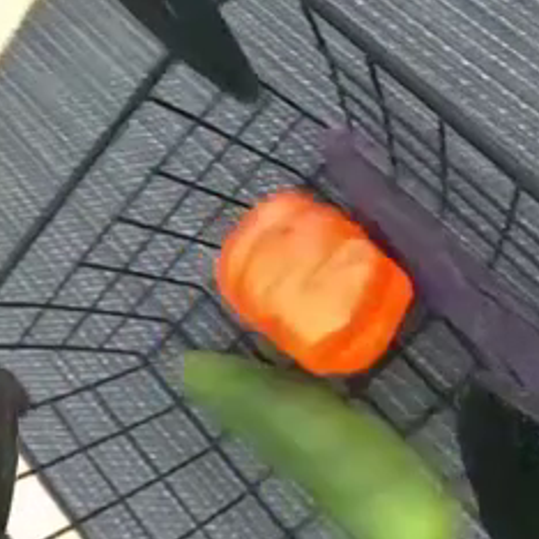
(1) Reading the image line by line, starting at the top like a page of text, which of the orange pepper @ (314, 289) or the green cucumber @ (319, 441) comes earlier?
Solution: the orange pepper
(2) Which of the green cucumber or the orange pepper @ (314, 289) survives longer if the picture is cropped upward from its bottom?
Solution: the orange pepper
